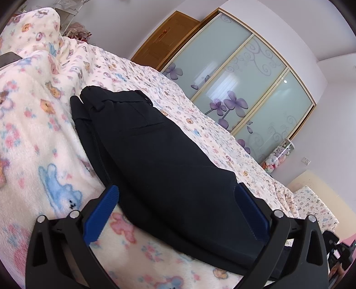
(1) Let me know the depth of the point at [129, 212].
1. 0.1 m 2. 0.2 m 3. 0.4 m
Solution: 1
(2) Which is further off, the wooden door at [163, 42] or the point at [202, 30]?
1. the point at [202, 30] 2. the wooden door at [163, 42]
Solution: 2
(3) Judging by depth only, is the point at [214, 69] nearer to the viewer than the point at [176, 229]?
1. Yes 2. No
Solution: 2
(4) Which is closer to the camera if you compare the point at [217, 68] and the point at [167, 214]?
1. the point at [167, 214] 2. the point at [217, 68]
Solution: 1
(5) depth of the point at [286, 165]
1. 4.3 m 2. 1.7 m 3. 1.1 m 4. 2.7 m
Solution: 2
